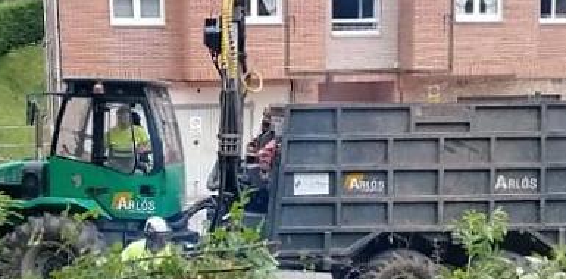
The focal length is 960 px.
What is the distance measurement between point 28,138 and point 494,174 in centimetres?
1651

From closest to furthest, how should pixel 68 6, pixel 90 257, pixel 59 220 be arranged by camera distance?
pixel 90 257, pixel 59 220, pixel 68 6

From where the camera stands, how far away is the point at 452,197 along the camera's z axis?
32.0 ft

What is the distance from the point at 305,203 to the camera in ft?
31.5

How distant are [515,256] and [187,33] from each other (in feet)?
35.7

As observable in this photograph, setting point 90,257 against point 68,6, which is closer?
point 90,257

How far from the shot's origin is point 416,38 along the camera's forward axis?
2035 centimetres

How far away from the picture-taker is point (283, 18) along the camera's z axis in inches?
781

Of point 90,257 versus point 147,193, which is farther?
point 147,193

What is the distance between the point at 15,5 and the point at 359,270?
24077mm

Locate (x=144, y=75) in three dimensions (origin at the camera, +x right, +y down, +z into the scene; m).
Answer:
(-2.83, -1.31, 19.54)

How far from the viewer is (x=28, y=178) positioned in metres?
10.2

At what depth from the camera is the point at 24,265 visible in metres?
8.81

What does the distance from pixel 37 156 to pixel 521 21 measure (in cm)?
1325

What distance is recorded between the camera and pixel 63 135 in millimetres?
10028

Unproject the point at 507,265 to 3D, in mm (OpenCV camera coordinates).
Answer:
(1250, 702, 5430)

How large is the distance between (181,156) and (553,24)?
44.9ft

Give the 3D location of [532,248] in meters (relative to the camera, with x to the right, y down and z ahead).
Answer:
(2.55, 1.12, 9.99)

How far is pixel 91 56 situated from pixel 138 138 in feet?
31.7

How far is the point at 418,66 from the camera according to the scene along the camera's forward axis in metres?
20.4

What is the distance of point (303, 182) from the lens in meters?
9.61

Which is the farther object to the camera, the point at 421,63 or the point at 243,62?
the point at 421,63

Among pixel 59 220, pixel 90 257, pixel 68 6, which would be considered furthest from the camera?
pixel 68 6
